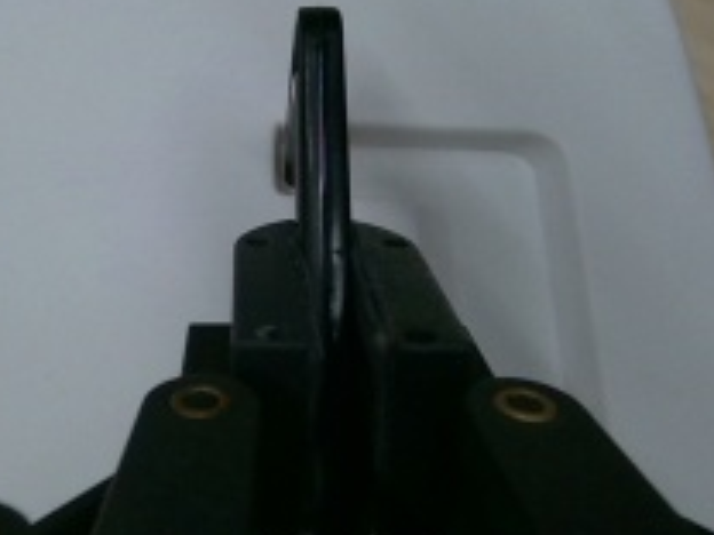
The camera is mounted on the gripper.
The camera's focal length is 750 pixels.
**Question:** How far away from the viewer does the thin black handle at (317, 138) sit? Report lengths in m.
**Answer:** about 0.10 metres

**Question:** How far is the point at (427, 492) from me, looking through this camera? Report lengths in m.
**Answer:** about 0.08 metres

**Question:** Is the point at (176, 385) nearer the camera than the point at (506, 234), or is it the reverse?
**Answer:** the point at (176, 385)

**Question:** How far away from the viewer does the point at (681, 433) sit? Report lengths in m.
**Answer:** about 0.13 metres

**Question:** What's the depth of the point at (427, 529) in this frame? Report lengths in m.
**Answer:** about 0.08 metres

